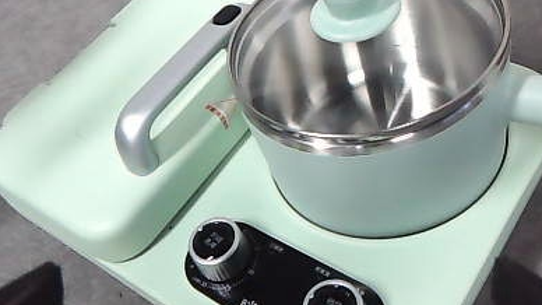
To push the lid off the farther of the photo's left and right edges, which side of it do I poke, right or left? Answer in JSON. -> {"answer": "right"}
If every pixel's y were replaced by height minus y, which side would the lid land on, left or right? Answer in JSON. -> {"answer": "right"}
